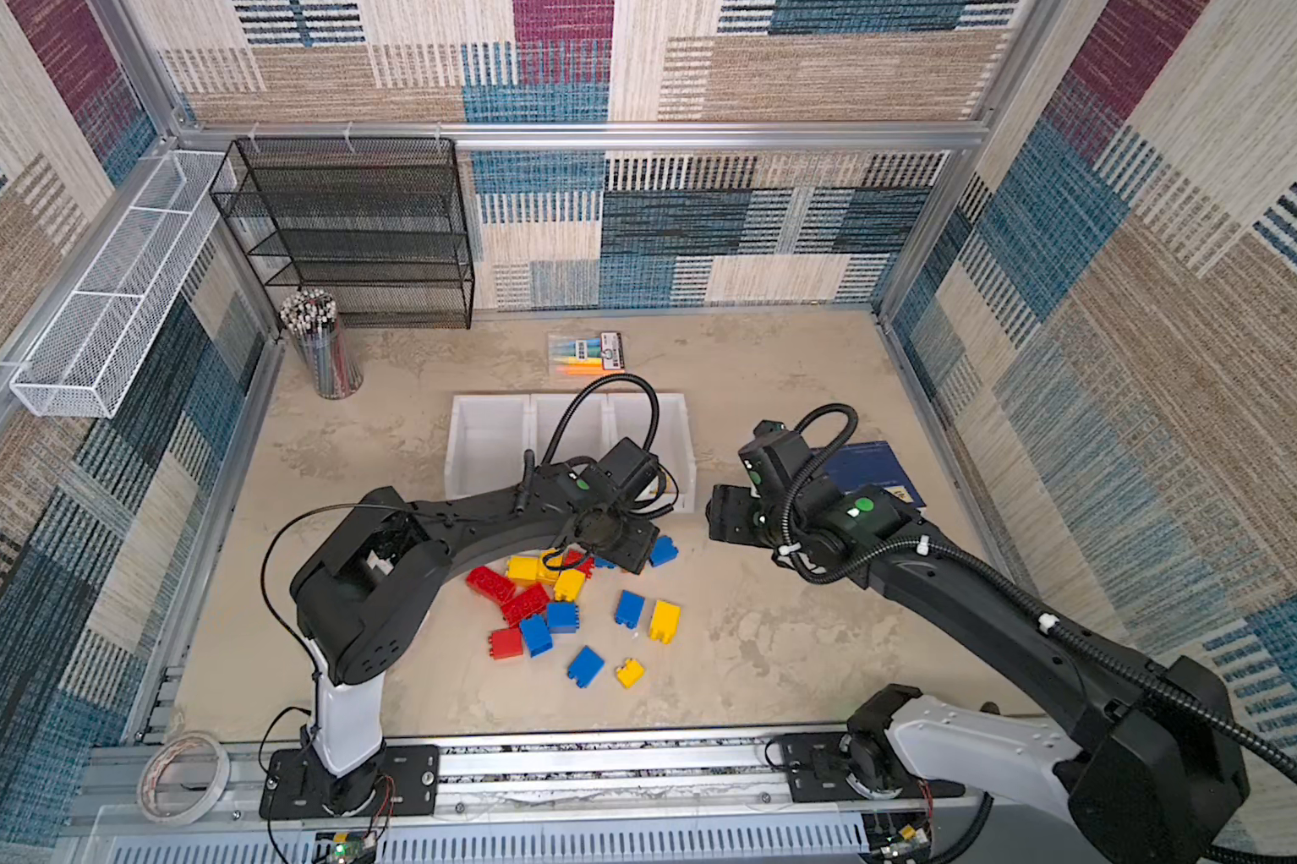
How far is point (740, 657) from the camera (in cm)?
83.8
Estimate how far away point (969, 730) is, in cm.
57.0
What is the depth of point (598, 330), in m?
1.198
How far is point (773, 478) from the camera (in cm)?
64.1
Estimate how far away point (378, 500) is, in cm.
51.4
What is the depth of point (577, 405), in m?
0.781
